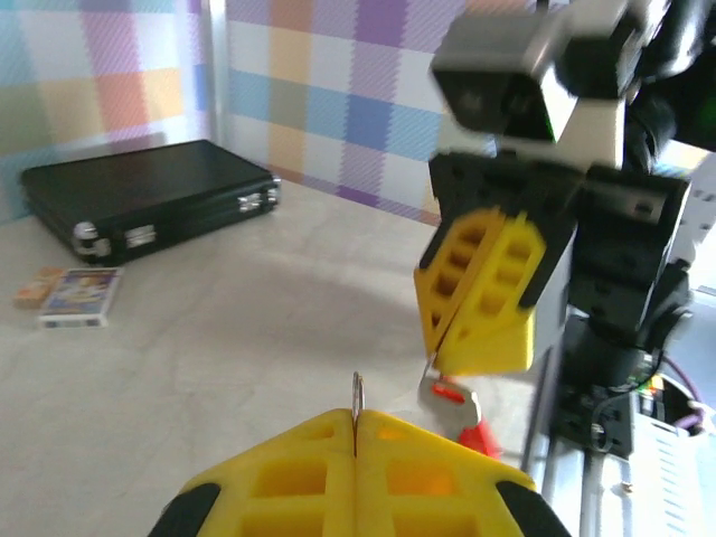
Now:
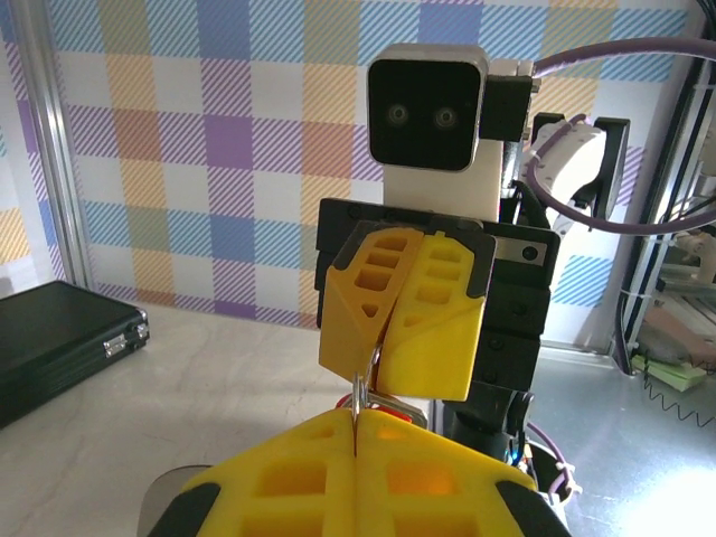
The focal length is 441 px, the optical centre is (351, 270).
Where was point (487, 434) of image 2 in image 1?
[620, 348]
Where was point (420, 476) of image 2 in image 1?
on the gripper
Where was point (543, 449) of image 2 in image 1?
[675, 384]
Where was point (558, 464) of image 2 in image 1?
[692, 403]
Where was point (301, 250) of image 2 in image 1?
[436, 144]
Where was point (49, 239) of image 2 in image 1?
[200, 103]
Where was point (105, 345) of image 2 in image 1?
[240, 200]
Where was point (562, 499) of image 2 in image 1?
[691, 435]
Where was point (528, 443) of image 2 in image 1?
[659, 375]
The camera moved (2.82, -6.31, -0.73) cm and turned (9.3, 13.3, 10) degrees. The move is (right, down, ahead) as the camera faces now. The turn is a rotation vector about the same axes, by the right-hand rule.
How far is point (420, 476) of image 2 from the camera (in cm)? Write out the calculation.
Match in image 1: it moves with the camera, so can't triangulate
Depth ~ 7.3 cm
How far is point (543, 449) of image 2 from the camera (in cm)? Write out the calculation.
Match in image 1: (675, 384)
Lens distortion: small
Without the rotation = (675, 384) rotated by (-9.3, -13.3, -10) degrees = (567, 397)
Shift in y = 397 - 449 = -52 px
Pixels from centre = 397 - 270 = 127 px
Depth = (focal length * move down - pixels from centre * move ahead) / shift = (441 * (-6.31) - 127 * (-0.73)) / (-52) = (-2782.71 - (-92.71)) / (-52) = -2690 / (-52) = 51.7 cm
